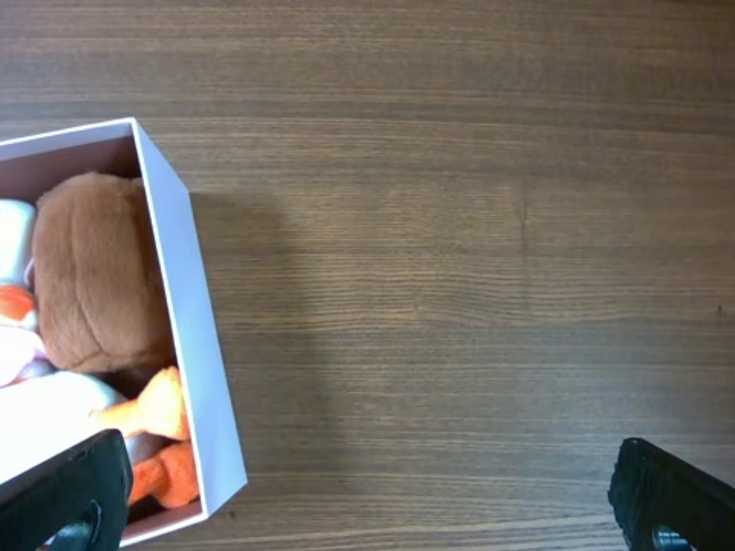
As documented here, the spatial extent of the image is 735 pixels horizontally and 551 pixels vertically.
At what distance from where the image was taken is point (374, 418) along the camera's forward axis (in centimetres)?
30.4

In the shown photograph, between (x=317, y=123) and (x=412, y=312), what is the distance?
0.149 m

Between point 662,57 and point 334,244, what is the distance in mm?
299

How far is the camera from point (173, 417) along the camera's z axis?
0.730ft

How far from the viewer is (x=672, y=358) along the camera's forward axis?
0.322m

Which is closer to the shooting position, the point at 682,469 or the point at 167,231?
the point at 682,469

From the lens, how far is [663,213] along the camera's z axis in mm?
348

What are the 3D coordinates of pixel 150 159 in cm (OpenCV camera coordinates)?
(-10.8, -5.8, 25.0)

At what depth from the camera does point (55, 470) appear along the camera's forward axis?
0.242ft

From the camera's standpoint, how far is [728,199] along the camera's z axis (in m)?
0.353

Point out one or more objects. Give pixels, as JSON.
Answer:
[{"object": "container", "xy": [187, 308]}]

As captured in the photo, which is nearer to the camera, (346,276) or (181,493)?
(181,493)

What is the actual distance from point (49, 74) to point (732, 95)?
507 mm

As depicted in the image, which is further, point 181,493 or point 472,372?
point 472,372

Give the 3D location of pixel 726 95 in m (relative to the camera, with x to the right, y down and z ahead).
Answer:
(0.279, -0.140, 0.375)

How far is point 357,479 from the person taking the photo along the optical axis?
0.295 m

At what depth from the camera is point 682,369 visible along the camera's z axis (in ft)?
1.053

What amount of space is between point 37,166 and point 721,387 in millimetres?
431
